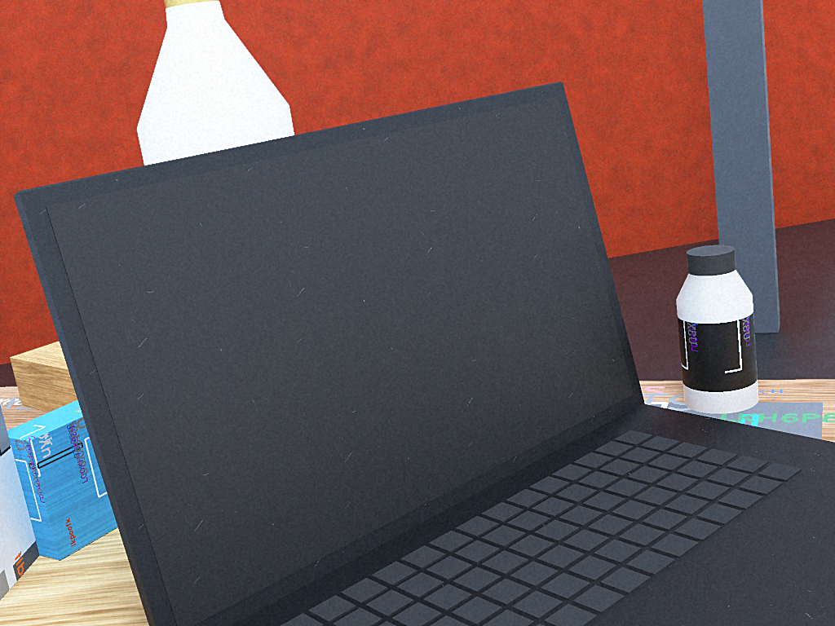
Looking through the camera, the laptop located at (405, 392) is about 0.547 m away.
Comparing the bottle located at (717, 334) with pixel (652, 63), the nearer to the camera is the bottle located at (717, 334).
The z-distance from the camera to pixel (636, 89) is 4.183 m.
The segment joining the laptop located at (405, 392) and pixel (395, 153) has a length of 0.129 m.
Pixel (49, 292) and pixel (818, 270) differ in depth, and the closer of them is pixel (49, 292).
